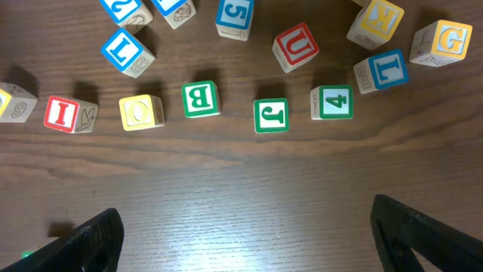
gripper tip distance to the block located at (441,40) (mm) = 244
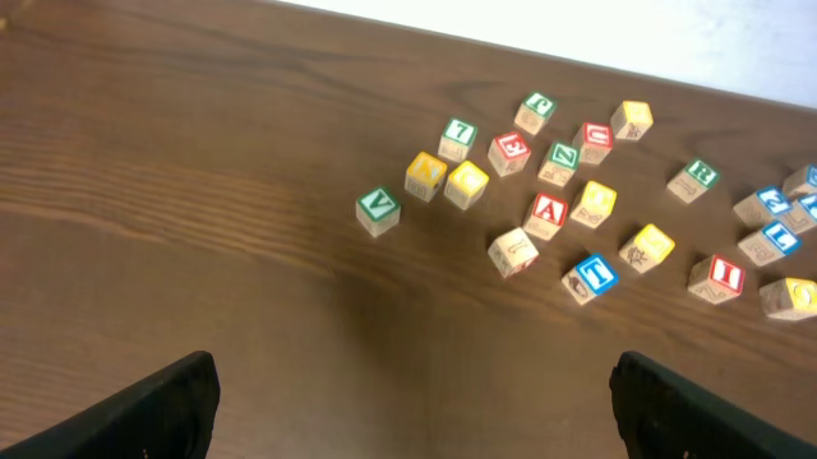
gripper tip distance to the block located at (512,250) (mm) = 283
